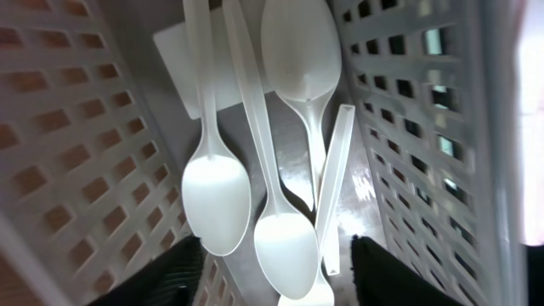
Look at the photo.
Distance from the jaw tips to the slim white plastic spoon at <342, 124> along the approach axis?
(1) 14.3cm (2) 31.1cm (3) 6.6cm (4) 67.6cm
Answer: 3
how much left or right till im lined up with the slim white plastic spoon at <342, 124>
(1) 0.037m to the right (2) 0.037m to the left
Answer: 1
